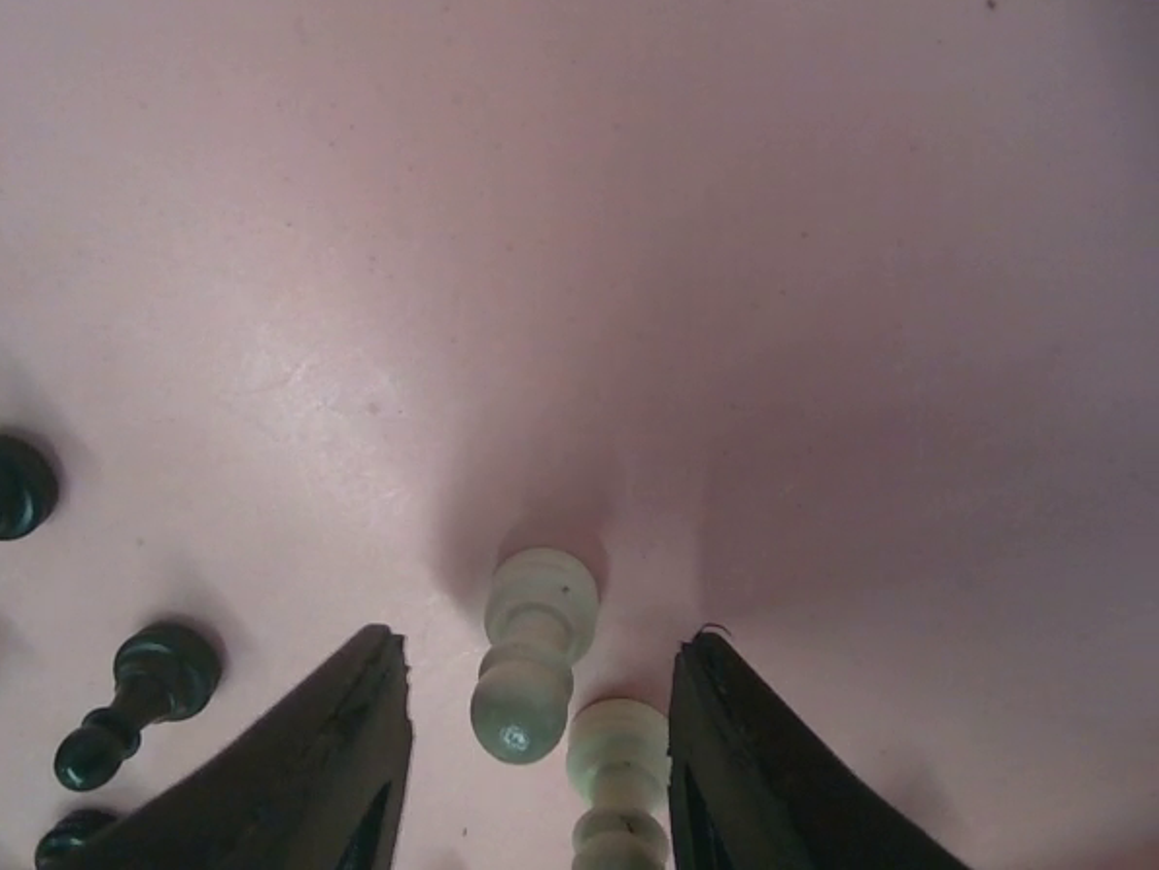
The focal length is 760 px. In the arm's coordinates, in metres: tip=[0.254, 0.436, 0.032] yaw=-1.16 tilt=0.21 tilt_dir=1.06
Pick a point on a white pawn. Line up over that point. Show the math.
White pawn: at (543, 592)
Spot straight below the gripper: (546, 671)
Offset right in the image ≈ -0.001 m
Offset up in the image ≈ 0.008 m
Image right, in the arm's axes = (cos(yaw), sin(yaw)) = (cos(-1.16), sin(-1.16)) = (0.399, -0.917)
Image up, in the arm's axes = (-sin(yaw), cos(yaw)) = (0.917, 0.399)
Move = offset right * image right + offset up * image up = -0.001 * (0.399, -0.917) + 0.008 * (0.917, 0.399) = (0.007, 0.004) m
Target = tip + move = (0.254, 0.436) + (0.007, 0.004) = (0.261, 0.440) m
Distance to move = sqrt(0.007^2 + 0.004^2) = 0.008 m
Lined up to begin with (within 0.02 m)? 0.008 < 0.02, so yes
